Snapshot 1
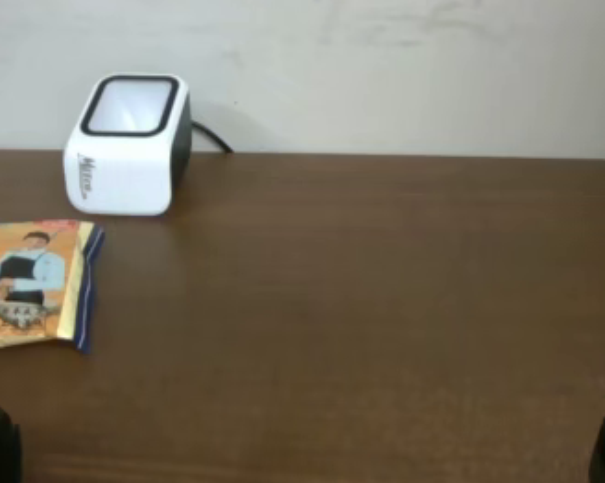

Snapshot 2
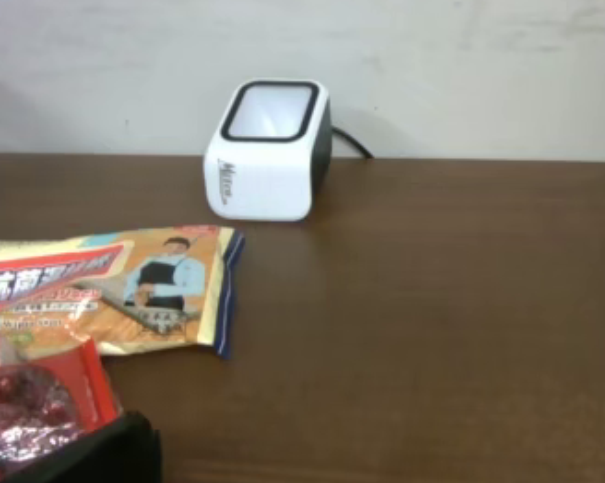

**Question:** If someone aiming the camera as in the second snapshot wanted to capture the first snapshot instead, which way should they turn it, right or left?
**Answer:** right

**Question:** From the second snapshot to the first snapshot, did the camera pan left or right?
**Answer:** right

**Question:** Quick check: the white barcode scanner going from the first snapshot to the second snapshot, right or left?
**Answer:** right

